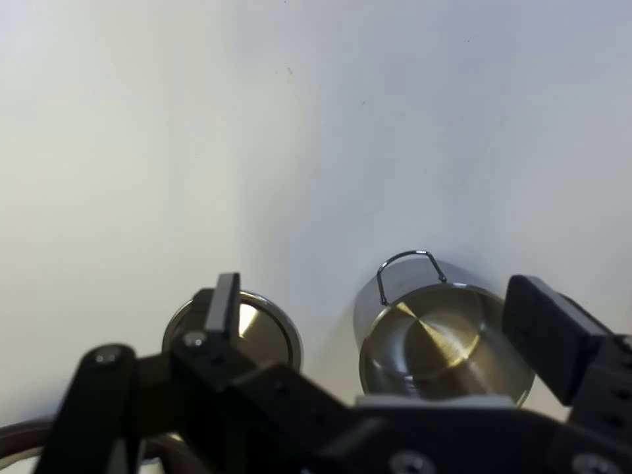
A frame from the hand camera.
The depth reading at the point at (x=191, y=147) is 31.5 centimeters.
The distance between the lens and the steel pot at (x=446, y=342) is 32.0 centimeters.
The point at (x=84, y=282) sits 33.6 centimeters from the camera.
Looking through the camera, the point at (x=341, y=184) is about 32.1 centimeters away.
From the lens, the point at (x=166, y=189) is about 32.1 centimeters away.
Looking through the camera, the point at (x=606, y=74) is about 30.6 centimeters away.
